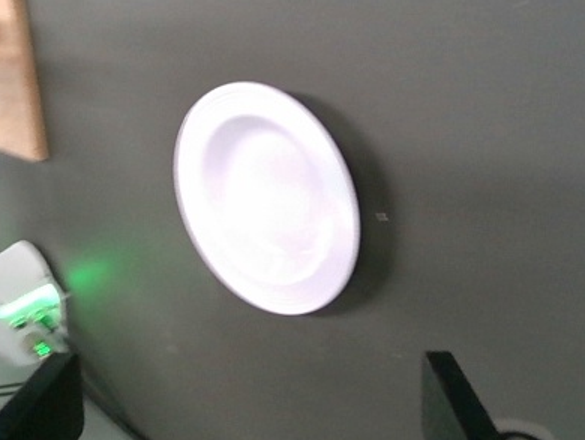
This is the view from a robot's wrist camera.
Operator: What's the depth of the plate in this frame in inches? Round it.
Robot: 22
